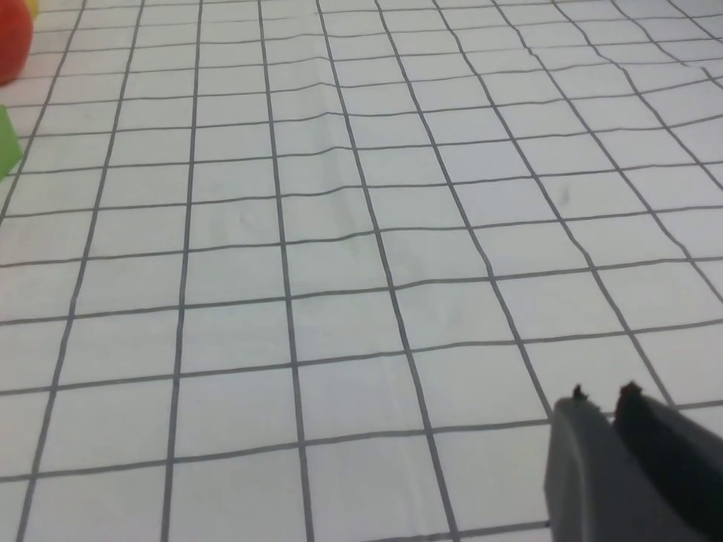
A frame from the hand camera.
1. Which is closer: point (179, 338), point (141, 499)?
Point (141, 499).
2. How far off is point (273, 488) from whoever took this picture?
I'd say 9.4 inches.
3. Which of the two, point (433, 123) or point (626, 331), is further from the camera?
Point (433, 123) sits farther back.
4. dist point (273, 488) to point (179, 338)?
It comes to 3.4 inches.
5. is point (409, 161) further away than 6.8 inches from cam
(yes/no)
yes
6. Is point (395, 319) more than 5 inches from where the picture was taken? (yes/no)
yes
7. Can you measure point (409, 161) to point (433, 123)?
About 1.8 inches.
